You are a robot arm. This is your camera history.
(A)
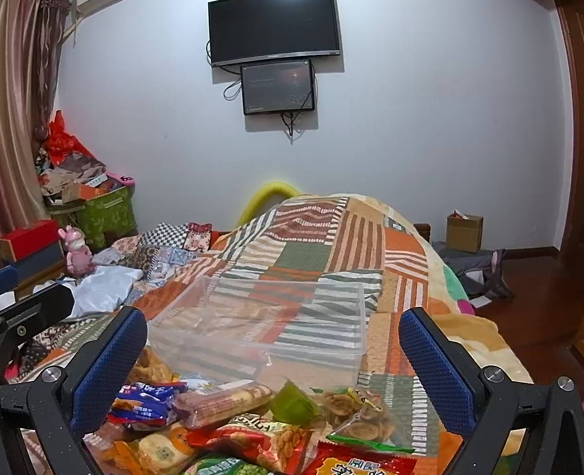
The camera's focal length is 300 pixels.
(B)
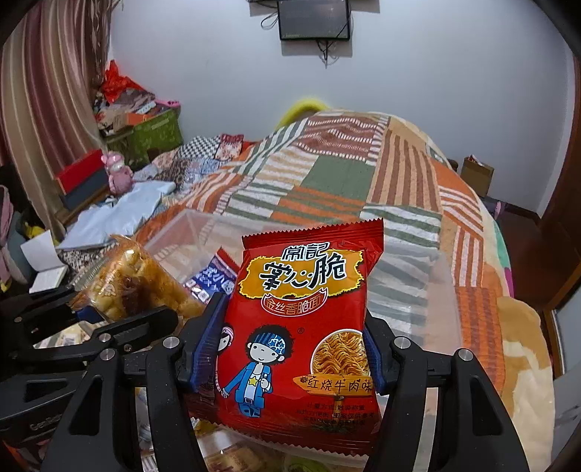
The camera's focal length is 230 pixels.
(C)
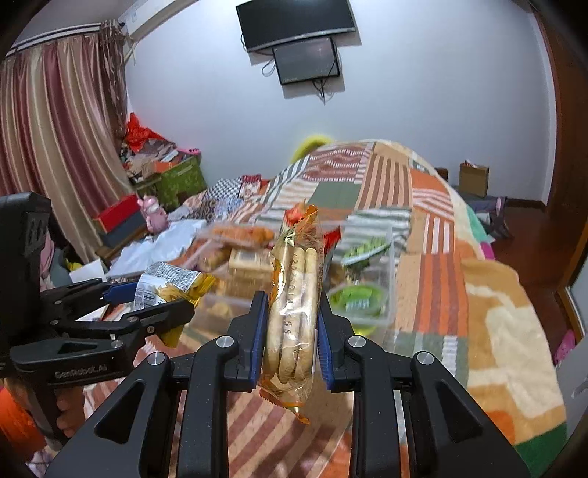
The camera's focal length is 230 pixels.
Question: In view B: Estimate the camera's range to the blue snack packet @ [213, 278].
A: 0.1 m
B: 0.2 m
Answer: B

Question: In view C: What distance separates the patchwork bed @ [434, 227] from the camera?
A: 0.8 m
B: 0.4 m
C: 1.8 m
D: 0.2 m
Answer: B

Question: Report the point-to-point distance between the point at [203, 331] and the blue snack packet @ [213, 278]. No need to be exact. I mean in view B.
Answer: 0.1 m

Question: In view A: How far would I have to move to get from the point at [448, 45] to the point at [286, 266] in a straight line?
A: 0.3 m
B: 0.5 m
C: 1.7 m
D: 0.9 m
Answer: C

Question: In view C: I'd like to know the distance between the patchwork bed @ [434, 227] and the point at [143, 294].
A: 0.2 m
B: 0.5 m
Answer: B

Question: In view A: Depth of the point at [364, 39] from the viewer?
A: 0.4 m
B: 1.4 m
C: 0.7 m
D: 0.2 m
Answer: B

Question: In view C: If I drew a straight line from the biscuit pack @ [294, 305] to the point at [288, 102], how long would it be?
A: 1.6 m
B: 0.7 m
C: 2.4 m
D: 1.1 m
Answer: A

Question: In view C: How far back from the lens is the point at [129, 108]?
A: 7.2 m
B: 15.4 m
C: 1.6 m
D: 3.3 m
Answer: C

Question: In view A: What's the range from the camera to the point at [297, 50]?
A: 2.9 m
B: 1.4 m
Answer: B

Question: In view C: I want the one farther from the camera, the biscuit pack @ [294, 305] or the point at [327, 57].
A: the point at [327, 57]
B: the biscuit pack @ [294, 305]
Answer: A

